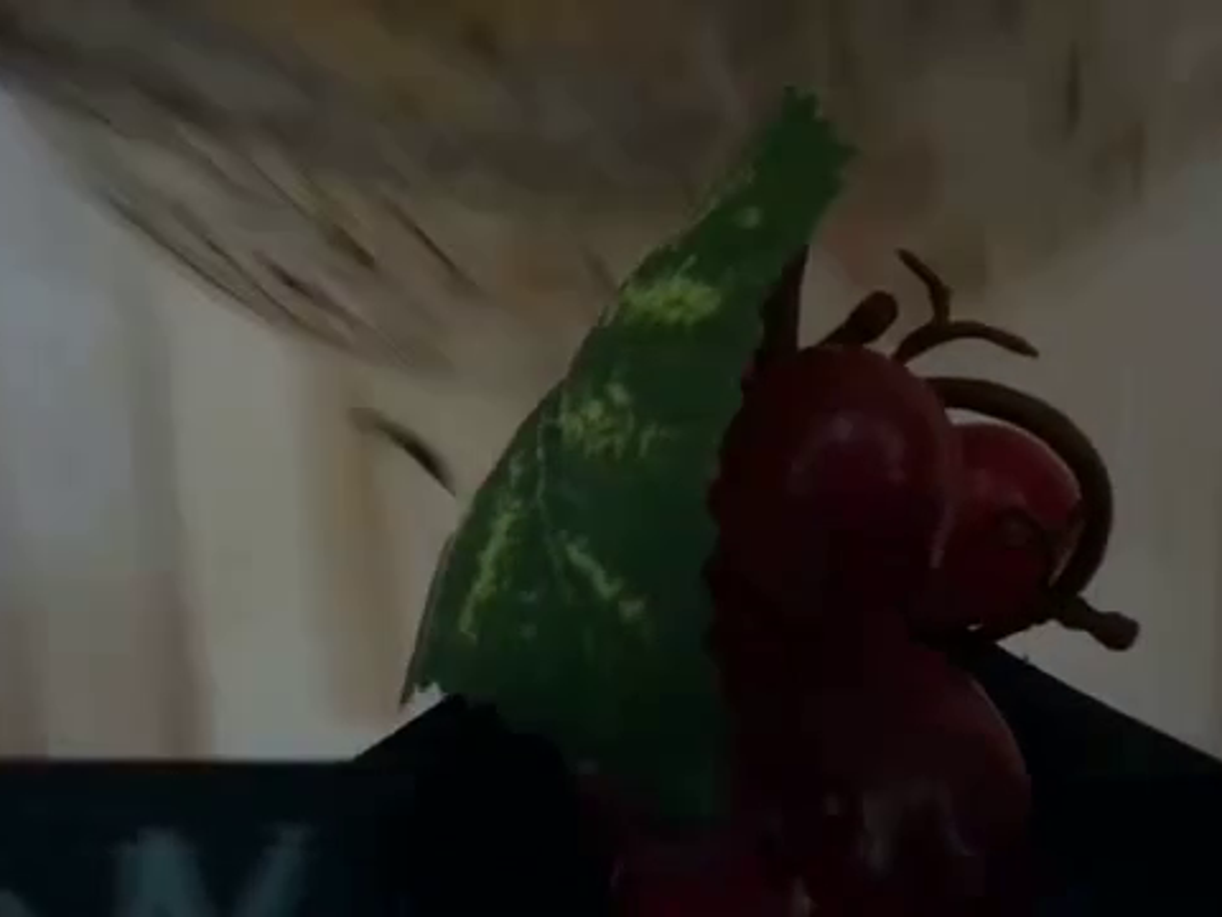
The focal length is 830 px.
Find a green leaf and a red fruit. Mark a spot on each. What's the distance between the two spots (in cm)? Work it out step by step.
Green leaf: pixel (566, 622), depth ≈ 6.7 cm
Red fruit: pixel (838, 485), depth ≈ 7.6 cm
Gap in the image plane ≈ 2.6 cm
Depth gap = 7.6 - 6.7 = 0.9 cm
Distance = sqrt(gap in the image plane^2 + depth gap^2) = sqrt(2.6^2 + 0.9^2) = 2.8 cm
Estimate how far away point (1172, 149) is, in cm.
14.9
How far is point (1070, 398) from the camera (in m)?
0.162
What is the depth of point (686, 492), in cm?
6.7
